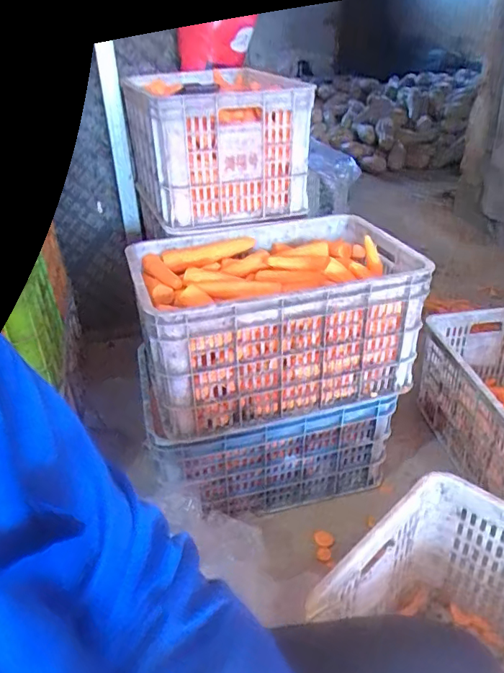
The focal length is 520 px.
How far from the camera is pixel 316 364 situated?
990 mm

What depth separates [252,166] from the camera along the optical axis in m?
1.211

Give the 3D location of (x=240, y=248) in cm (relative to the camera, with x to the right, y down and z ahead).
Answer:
(-2.7, -20.0, 117.8)

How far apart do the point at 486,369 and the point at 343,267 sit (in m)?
0.678

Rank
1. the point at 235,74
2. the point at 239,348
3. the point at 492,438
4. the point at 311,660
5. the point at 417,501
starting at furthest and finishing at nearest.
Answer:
the point at 235,74 → the point at 492,438 → the point at 239,348 → the point at 417,501 → the point at 311,660

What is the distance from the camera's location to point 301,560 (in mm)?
1057

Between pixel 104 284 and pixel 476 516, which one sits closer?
pixel 476 516

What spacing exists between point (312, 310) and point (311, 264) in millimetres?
179

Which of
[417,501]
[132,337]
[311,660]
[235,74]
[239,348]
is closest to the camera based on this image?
[311,660]

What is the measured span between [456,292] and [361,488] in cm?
138.9

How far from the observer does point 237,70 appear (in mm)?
1518

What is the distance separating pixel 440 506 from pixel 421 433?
58.9cm

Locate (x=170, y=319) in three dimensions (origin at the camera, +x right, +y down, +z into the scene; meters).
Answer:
(-0.133, -0.028, 0.849)

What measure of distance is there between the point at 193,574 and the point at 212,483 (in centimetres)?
69.9

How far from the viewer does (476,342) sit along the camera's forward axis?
1.393m

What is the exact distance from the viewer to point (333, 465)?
45.44 inches

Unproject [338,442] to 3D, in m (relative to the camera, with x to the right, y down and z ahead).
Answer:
(0.186, 0.229, 1.123)

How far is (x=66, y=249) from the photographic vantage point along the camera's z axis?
1.824 metres

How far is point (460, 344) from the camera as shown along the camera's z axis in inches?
54.90

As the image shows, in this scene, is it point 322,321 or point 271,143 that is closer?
point 322,321

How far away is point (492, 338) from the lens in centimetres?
141.6

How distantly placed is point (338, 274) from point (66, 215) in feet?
3.748

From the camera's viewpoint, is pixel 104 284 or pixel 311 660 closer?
pixel 311 660
